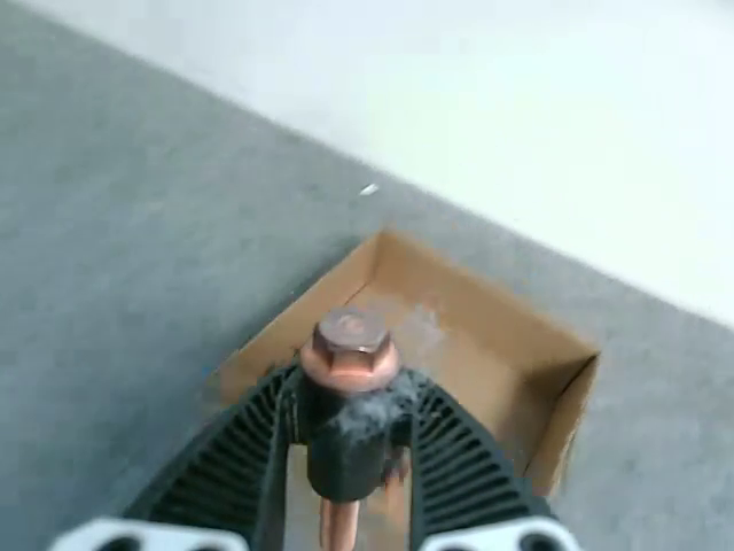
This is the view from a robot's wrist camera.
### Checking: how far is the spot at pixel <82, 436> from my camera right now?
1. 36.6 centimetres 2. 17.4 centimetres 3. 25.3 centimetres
3.

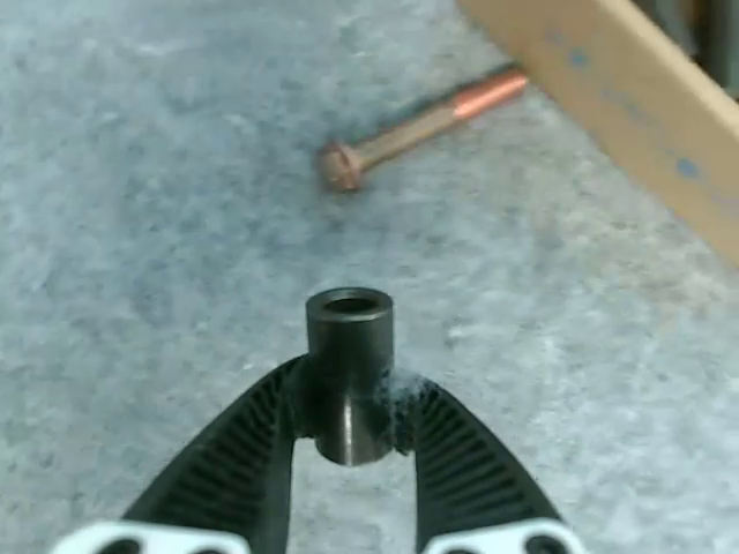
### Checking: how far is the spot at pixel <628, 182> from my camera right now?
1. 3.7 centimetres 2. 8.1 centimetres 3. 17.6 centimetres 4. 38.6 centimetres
3.

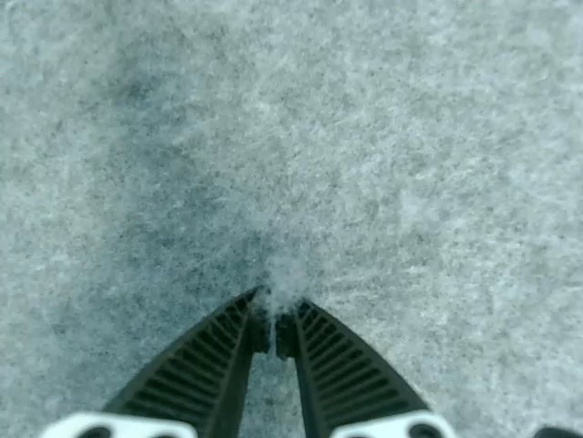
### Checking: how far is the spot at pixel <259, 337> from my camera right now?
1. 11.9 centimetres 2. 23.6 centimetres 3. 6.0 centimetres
1.

